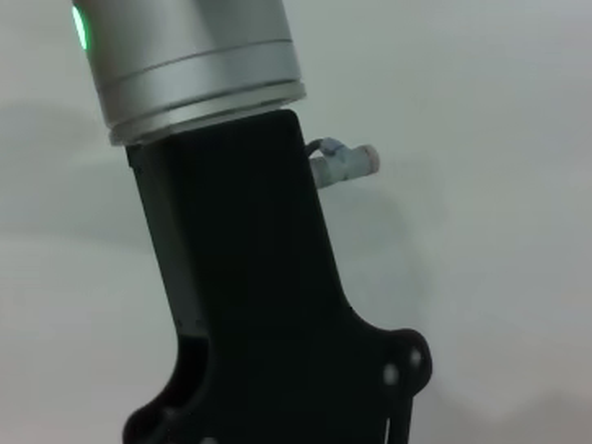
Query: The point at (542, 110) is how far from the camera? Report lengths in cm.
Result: 55.8cm
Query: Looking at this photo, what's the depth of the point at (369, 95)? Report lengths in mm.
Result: 574mm
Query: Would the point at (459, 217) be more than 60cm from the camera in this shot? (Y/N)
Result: N
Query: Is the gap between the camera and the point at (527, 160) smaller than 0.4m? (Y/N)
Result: N
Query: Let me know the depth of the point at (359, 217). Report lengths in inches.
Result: 19.4in
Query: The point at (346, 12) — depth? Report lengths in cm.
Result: 64.9cm
